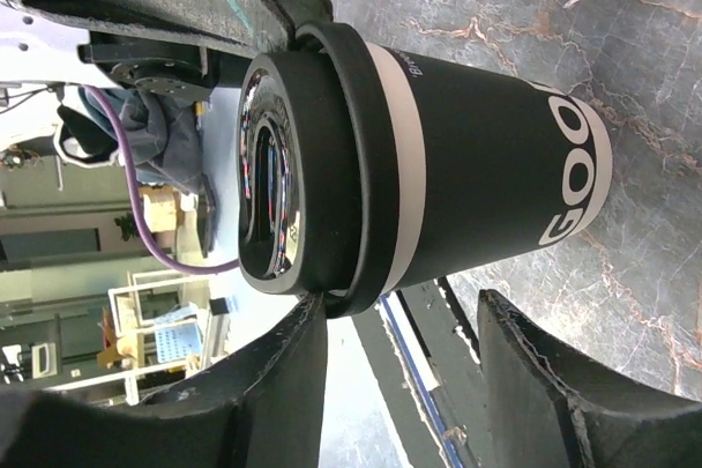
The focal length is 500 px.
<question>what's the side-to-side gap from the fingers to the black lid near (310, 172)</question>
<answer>Left 2 cm.</answer>
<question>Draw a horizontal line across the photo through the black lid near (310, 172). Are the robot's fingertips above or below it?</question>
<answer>Below.</answer>
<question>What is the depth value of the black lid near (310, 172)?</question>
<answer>12 cm.</answer>
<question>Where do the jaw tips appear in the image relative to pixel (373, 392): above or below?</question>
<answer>Above.</answer>
